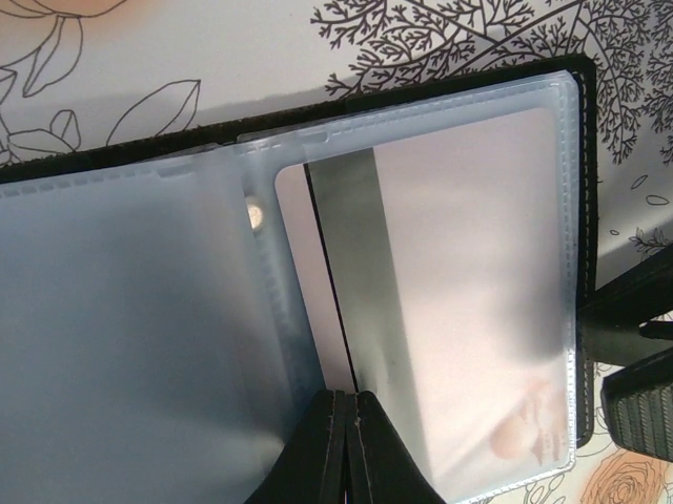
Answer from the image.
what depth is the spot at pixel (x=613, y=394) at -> Roughly 0.087 metres from the viewpoint.
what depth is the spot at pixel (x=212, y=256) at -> Roughly 0.077 metres from the viewpoint.
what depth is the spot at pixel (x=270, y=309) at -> Roughly 0.083 metres from the viewpoint.
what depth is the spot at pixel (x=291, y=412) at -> Roughly 0.089 metres from the viewpoint.
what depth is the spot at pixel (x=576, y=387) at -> Roughly 0.110 metres from the viewpoint.
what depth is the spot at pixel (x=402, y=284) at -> Roughly 0.089 metres from the viewpoint.
